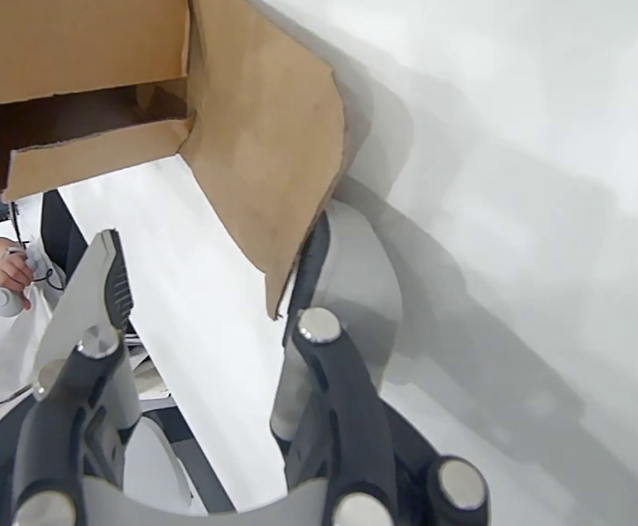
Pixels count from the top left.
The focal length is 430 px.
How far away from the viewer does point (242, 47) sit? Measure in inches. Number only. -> 4.6
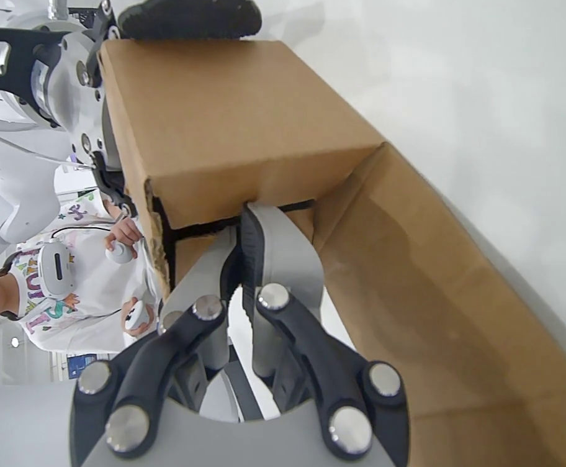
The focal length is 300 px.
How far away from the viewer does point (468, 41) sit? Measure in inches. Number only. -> 2.9
